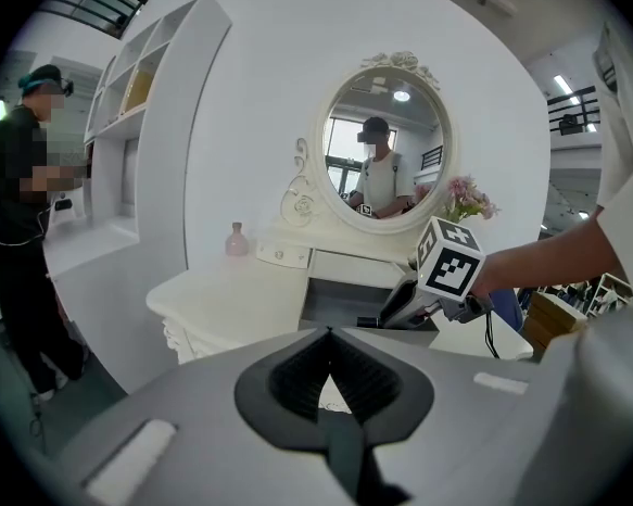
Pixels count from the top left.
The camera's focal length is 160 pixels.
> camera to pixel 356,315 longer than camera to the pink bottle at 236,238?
no
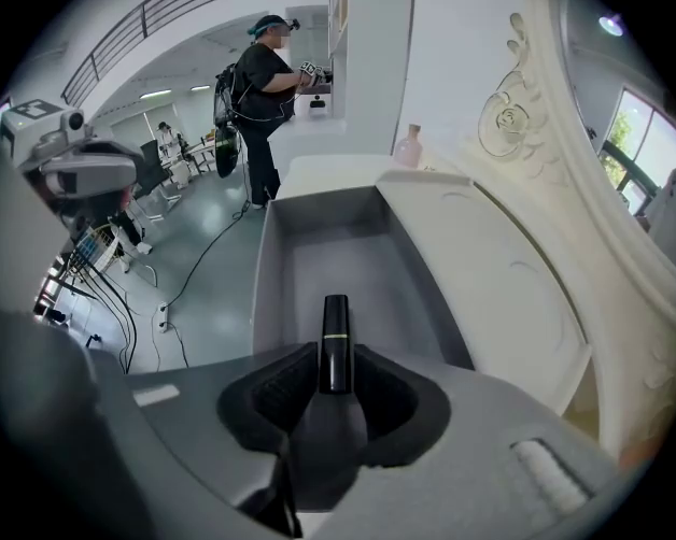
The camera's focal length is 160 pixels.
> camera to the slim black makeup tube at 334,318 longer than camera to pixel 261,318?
yes
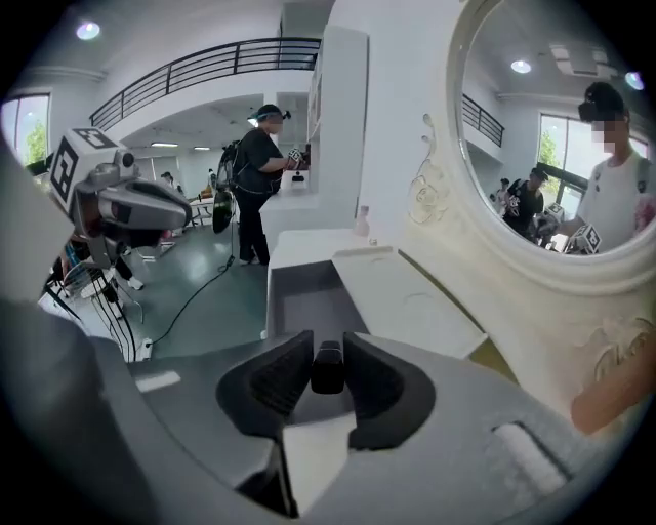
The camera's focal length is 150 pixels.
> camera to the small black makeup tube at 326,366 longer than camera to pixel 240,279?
no
